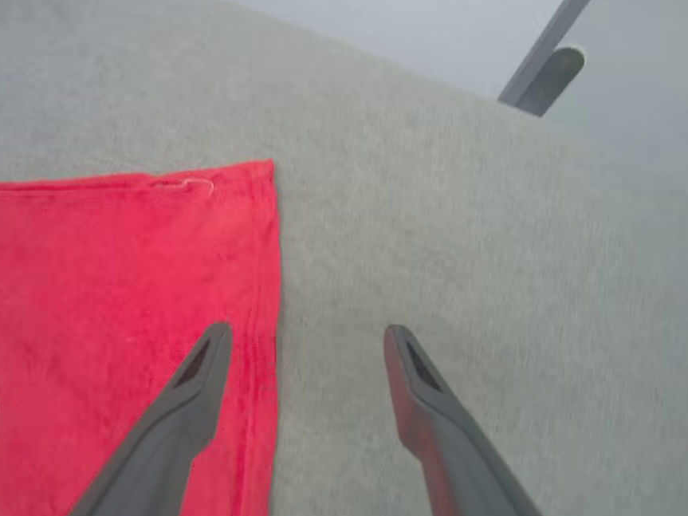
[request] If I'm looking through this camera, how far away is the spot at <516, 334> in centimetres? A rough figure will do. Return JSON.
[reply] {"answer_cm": 25}
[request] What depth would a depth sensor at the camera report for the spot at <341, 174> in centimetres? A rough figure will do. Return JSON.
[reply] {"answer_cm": 27}
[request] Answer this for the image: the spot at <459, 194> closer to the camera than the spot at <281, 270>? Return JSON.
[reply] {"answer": false}
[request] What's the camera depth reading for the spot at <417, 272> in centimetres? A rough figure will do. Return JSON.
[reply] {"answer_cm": 26}
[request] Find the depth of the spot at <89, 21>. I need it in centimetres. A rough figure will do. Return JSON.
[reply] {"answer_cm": 29}
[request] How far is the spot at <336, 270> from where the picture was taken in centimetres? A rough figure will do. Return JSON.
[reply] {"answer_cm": 25}
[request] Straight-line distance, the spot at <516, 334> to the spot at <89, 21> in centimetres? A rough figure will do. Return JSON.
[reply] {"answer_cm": 38}
